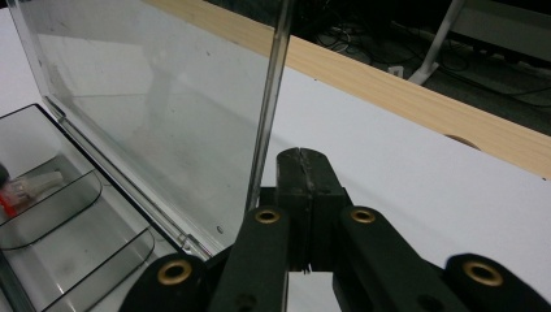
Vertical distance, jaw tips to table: 7.6 cm
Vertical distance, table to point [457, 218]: 0.0 cm
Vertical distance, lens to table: 16.5 cm
